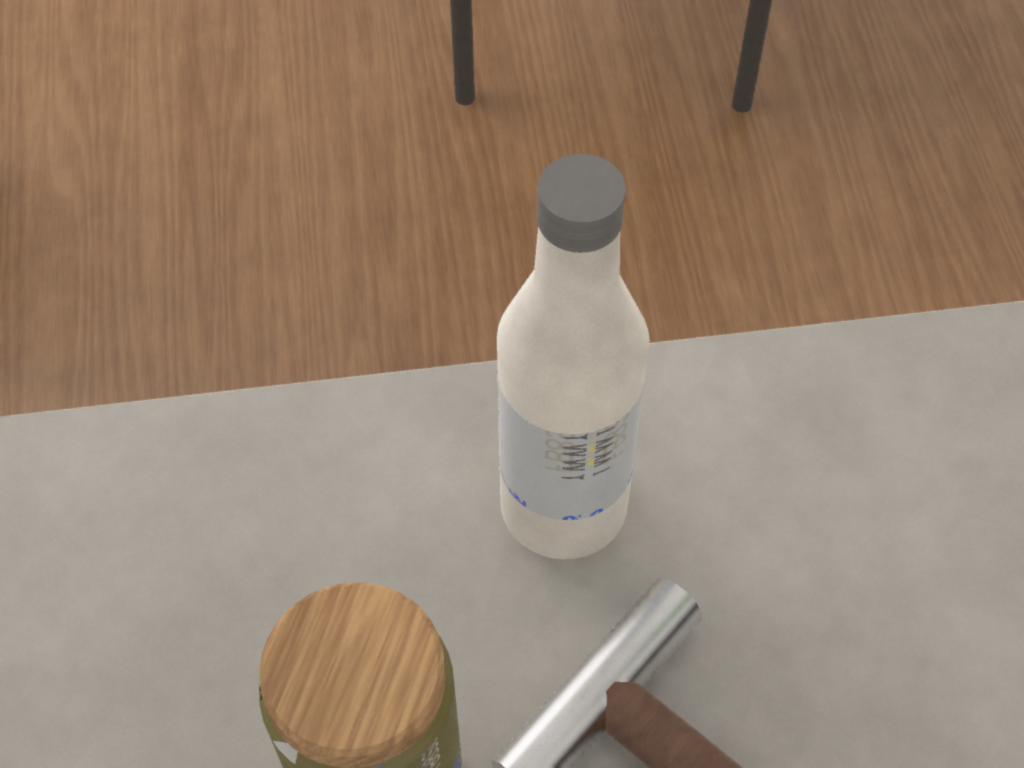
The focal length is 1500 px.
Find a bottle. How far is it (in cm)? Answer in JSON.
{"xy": [571, 370], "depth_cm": 56.6}
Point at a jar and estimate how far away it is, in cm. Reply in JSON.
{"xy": [359, 683], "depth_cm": 50.9}
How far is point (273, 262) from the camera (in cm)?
192.0
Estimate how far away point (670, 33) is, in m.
2.132
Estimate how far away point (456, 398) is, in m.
0.739
